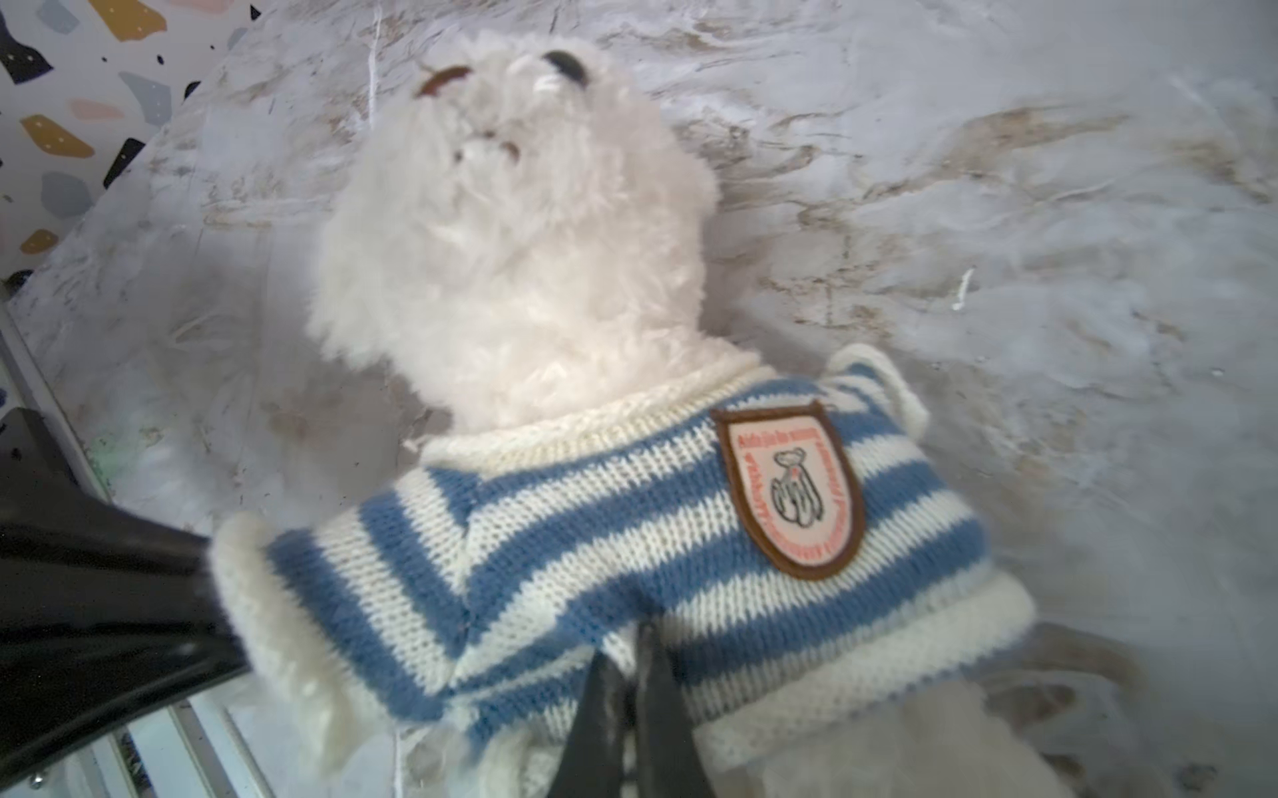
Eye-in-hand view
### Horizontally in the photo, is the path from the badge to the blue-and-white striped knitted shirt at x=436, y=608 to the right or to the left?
left

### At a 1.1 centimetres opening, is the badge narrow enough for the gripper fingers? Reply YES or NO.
NO

